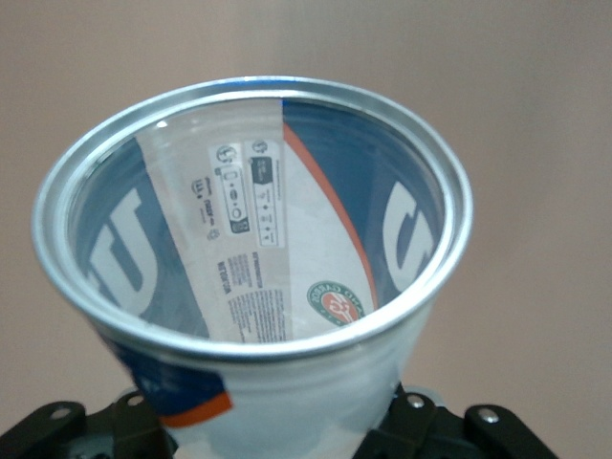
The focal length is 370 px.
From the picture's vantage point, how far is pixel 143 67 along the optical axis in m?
0.248

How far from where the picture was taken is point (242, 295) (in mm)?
180

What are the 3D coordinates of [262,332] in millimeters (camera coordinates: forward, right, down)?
(190, -24, 51)

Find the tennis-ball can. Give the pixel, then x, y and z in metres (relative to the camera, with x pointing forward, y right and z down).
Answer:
(254,276), at (0.176, -0.026, 0.021)

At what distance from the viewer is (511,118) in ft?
0.873

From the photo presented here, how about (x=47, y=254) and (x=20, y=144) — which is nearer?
(x=47, y=254)

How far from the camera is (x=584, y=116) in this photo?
0.883 ft

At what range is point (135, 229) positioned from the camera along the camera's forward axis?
13.1 centimetres

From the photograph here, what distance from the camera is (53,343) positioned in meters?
0.270

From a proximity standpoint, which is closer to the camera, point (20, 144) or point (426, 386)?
point (20, 144)

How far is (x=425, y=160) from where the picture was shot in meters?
0.117

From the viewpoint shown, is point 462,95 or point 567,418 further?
point 567,418

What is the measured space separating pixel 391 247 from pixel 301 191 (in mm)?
43

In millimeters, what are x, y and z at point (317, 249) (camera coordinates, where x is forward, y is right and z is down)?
(166, 4, 7)

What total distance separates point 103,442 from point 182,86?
0.219m

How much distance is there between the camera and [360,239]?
0.156 m

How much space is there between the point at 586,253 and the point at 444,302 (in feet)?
0.386

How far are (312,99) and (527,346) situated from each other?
0.272 metres
